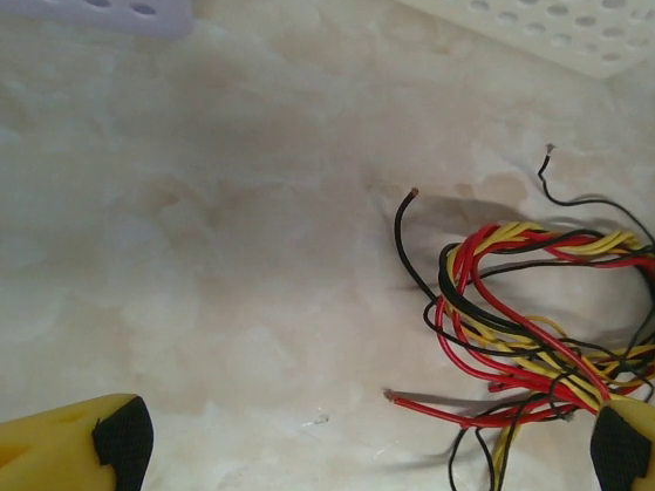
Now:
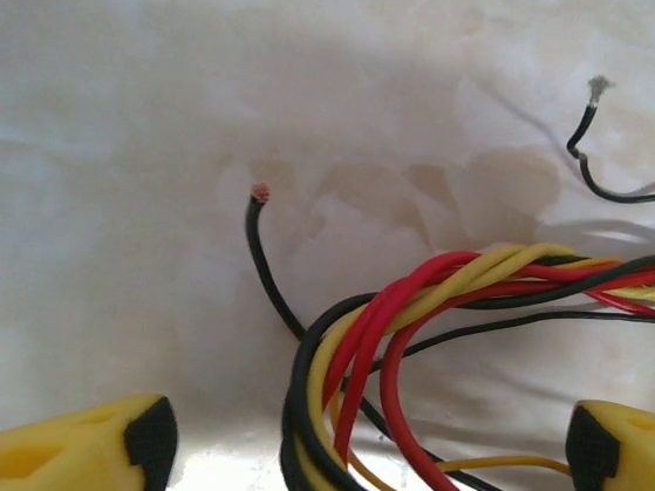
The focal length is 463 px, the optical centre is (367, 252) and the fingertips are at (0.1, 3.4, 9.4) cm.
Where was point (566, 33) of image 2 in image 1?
[519, 116]
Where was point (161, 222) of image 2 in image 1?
[343, 218]
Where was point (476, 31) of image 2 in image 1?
[477, 118]
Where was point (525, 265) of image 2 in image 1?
[522, 231]
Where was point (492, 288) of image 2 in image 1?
[507, 243]
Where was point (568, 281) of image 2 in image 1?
[539, 241]
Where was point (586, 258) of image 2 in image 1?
[547, 231]
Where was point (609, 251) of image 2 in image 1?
[558, 229]
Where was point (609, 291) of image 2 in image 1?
[558, 248]
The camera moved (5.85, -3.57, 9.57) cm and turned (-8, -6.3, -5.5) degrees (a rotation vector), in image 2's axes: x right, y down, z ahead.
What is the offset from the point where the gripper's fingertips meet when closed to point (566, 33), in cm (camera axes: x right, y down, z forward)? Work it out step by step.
Same point in image 1: (519, 116)
Lens distortion: small
Corrected for the turn = (519, 116) rotated by (8, 6.3, 5.5) degrees = (605, 54)
Disparity in x = 605 − 566 = 39 px
Pixels from centre = 605 − 367 = 238 px
Depth = (focal length × move right − pixels from centre × move ahead) ÷ disparity = (463 × 5.85 − 238 × 9.57) ÷ 39 = (2708.55 − 2277.66) ÷ 39 = 430.89 ÷ 39 = 11.0 cm
Right of the camera = (x − centre x) × depth ÷ focal length = (566 − 367) × 11.0 ÷ 463 = 4.7 cm
Down from the camera = (y − centre y) × depth ÷ focal length = (33 − 252) × 11.0 ÷ 463 = -5.2 cm
Offset = (right, down, depth) − fingertips = (4.7, -5.2, 11.0) − (0.1, 3.4, 9.4) = (4.6, -8.6, 1.6) cm
Would closing now pinch that exact spot? no
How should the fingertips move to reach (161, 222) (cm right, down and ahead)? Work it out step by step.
Same point in image 1: (343, 218)
Lens distortion: small
Corrected for the turn = (343, 218) rotated by (8, 6.3, 5.5) degrees = (401, 152)
Disparity in x = 401 − 161 = 240 px
Pixels from centre = 401 − 367 = 34 px
Depth = (focal length × move right − pixels from centre × move ahead) ÷ disparity = (463 × 5.85 − 34 × 9.57) ÷ 240 = (2708.55 − 325.38) ÷ 240 = 2383.17 ÷ 240 = 9.9 cm
Right of the camera = (x − centre x) × depth ÷ focal length = (161 − 367) × 9.9 ÷ 463 = -4.4 cm
Down from the camera = (y − centre y) × depth ÷ focal length = (222 − 252) × 9.9 ÷ 463 = -0.6 cm
Offset = (right, down, depth) − fingertips = (-4.4, -0.6, 9.9) − (0.1, 3.4, 9.4) = (-4.5, -4.0, 0.5) cm
Would closing now pinch that exact spot? no
